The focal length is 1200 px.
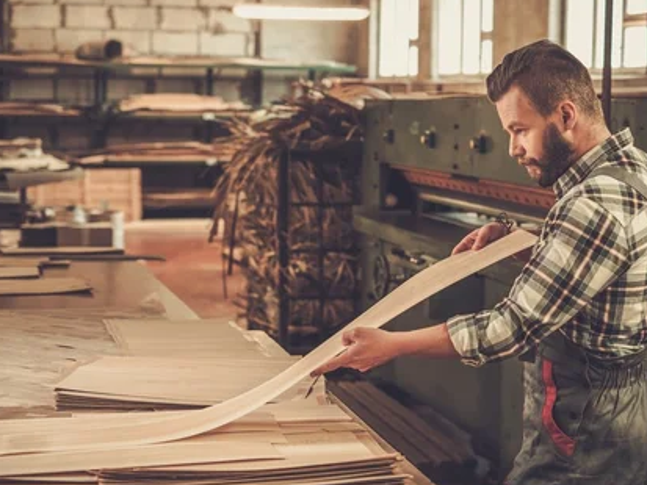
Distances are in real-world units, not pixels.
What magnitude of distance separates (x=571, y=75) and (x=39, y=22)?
11.6m

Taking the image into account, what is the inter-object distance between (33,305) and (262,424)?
1631mm

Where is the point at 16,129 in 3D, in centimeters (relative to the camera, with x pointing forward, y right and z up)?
(1320, -338, 125)

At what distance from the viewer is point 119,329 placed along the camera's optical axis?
10.1ft

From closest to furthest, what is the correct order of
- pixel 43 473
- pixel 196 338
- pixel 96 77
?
pixel 43 473 < pixel 196 338 < pixel 96 77

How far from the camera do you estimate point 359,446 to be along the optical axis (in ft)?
6.60

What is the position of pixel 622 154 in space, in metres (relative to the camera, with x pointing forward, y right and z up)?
(2.15, 0.54, 0.16)

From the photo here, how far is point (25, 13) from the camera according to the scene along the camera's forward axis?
42.5ft

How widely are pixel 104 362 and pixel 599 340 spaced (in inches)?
41.1

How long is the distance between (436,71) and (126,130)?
153 inches

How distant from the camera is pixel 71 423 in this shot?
2110 mm

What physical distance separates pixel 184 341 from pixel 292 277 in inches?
142

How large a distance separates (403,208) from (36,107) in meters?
7.59

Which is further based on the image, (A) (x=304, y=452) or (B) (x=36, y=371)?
(B) (x=36, y=371)

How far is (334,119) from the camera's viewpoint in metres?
6.54

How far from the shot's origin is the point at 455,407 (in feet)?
15.7

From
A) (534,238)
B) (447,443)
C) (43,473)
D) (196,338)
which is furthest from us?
(447,443)

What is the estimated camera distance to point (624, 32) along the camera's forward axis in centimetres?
834

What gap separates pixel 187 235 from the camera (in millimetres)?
12118

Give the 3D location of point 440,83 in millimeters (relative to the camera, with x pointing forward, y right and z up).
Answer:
(11349, 1119, 1514)

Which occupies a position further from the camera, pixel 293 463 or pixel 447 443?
pixel 447 443

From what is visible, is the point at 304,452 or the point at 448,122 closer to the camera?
the point at 304,452

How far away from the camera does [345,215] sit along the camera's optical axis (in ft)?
21.4
